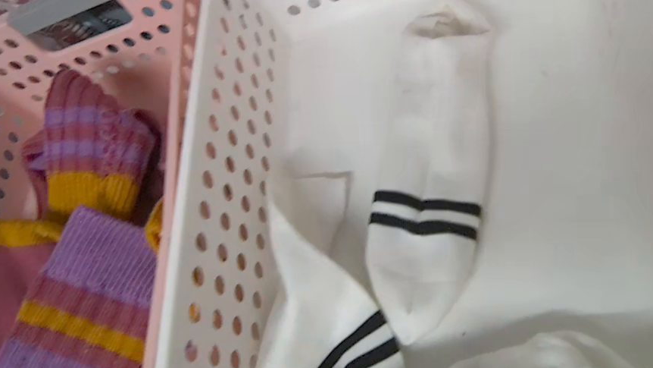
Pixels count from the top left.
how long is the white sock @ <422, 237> 18.4 centimetres
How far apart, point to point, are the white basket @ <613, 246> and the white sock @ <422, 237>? 8.8 centimetres
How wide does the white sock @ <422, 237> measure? 5.6 centimetres
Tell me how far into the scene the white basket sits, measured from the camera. 23.6 centimetres
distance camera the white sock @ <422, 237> 25.0 centimetres
